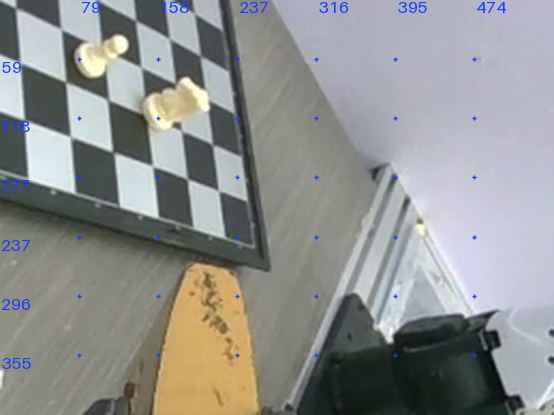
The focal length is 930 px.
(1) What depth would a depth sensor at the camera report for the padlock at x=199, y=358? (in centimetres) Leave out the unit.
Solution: 14.5
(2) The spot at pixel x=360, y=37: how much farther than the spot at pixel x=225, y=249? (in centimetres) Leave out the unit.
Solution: 25.7
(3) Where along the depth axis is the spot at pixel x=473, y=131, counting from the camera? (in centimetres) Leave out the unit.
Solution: 92.2
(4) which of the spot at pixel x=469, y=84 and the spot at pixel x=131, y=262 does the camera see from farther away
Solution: spot at pixel x=469, y=84
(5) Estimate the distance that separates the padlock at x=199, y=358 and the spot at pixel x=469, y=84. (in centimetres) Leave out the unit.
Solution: 79.1
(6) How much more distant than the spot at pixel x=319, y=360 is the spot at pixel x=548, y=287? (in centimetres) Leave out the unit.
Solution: 26.3
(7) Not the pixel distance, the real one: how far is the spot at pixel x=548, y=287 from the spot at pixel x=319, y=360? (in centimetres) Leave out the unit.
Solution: 36.5
